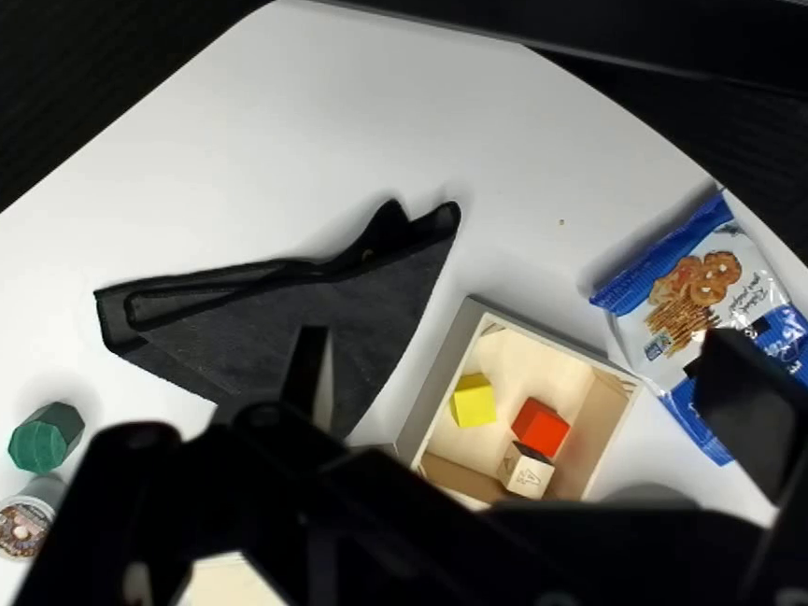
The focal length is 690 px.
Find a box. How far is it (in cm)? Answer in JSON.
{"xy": [540, 366], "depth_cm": 54.6}
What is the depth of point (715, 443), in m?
0.538
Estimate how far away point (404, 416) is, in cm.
54.5
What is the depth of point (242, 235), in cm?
51.1
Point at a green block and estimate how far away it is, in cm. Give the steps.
Pixel: (46, 436)
Opposite edges: (27, 418), (66, 457)
Size in pixels = √((66 − 27)² + (457 − 418)²) = 55 px
Actual size ≈ 3.8 cm
Depth = focal length × actual size ÷ size in pixels = 690 × 3.8 ÷ 55 = 47.7 cm
